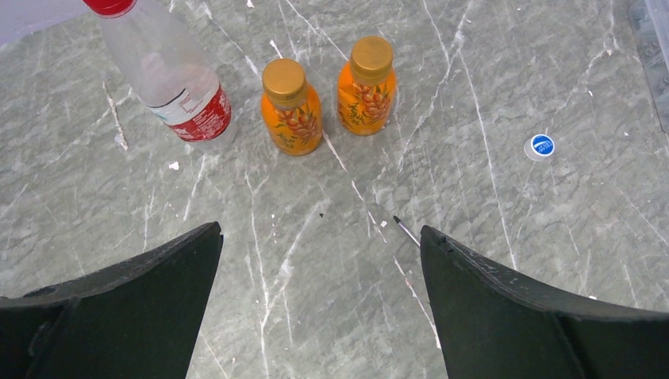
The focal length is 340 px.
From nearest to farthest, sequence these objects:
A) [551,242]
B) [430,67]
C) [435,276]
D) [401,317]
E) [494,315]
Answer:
[494,315] < [435,276] < [401,317] < [551,242] < [430,67]

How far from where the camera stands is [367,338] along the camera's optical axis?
36.2cm

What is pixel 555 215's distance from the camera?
1.317 ft

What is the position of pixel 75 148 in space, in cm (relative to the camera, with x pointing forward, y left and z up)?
(41.7, 31.8, 5.0)

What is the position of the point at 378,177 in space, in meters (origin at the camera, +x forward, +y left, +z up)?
(0.412, -0.052, 0.014)

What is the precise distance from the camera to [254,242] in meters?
0.388

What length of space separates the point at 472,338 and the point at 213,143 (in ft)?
1.148

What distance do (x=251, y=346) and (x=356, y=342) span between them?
4.39 inches

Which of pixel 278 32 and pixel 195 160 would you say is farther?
pixel 278 32

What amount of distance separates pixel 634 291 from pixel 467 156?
23.5 cm

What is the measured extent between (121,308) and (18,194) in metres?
0.455

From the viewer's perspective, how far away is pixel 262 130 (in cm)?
42.7

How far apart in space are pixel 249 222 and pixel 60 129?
0.889 ft

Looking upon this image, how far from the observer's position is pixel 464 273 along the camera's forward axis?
0.317 ft

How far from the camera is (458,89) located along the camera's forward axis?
447mm

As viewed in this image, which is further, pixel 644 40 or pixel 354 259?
pixel 644 40

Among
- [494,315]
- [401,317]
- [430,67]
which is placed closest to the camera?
[494,315]

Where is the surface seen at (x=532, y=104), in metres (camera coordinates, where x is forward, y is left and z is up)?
(0.442, -0.258, 0.110)

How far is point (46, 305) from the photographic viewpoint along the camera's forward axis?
0.063m

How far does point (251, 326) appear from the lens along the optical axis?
1.193ft

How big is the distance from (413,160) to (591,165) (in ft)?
0.726

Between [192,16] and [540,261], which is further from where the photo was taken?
[192,16]

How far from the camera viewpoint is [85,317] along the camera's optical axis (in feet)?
0.229
